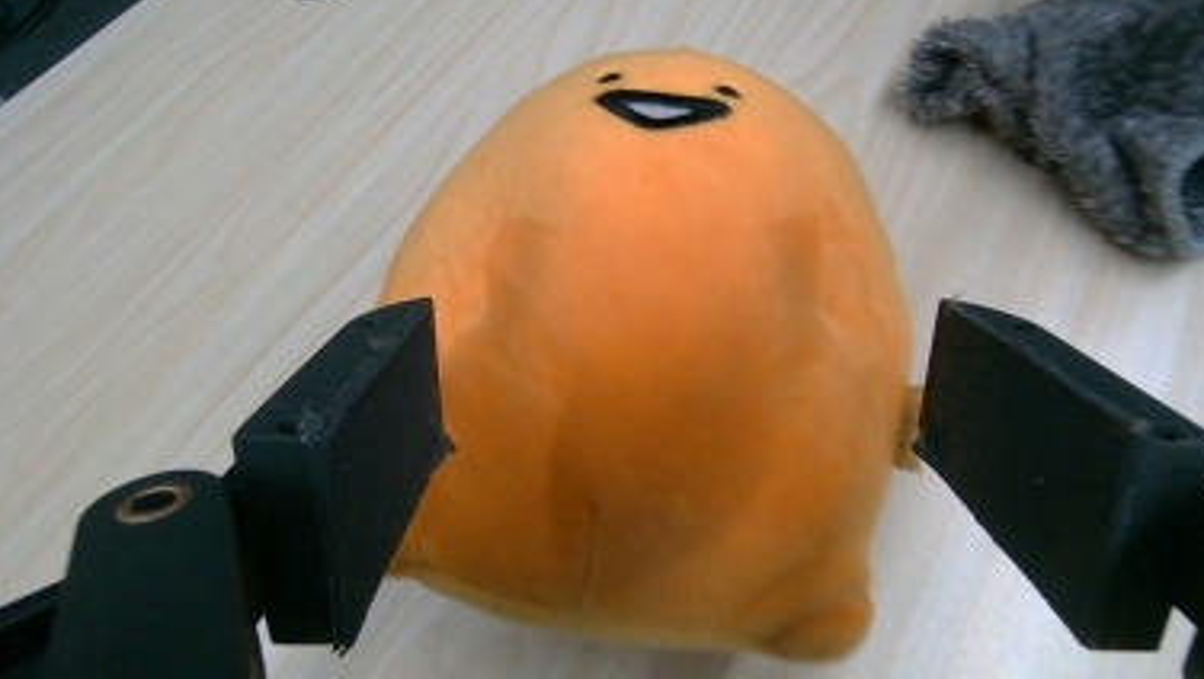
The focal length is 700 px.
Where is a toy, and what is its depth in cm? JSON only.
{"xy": [664, 357], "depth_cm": 10.8}
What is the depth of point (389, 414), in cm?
8.2
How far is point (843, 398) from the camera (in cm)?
12.4
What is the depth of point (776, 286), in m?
0.115
